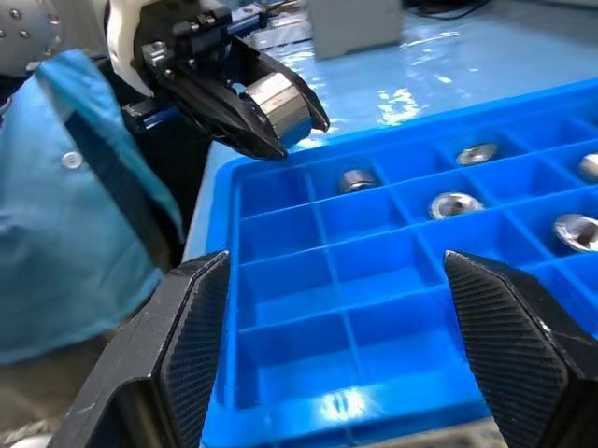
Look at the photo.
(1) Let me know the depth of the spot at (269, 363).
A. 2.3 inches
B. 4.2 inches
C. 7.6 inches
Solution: C. 7.6 inches
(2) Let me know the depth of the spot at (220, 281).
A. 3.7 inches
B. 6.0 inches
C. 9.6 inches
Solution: A. 3.7 inches
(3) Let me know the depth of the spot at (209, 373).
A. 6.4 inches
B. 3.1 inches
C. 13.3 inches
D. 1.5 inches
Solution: B. 3.1 inches
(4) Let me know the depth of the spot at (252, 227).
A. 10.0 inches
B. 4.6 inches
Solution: A. 10.0 inches
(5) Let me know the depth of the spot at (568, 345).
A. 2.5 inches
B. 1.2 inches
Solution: A. 2.5 inches
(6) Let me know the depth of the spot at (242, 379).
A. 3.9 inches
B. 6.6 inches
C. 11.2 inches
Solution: B. 6.6 inches
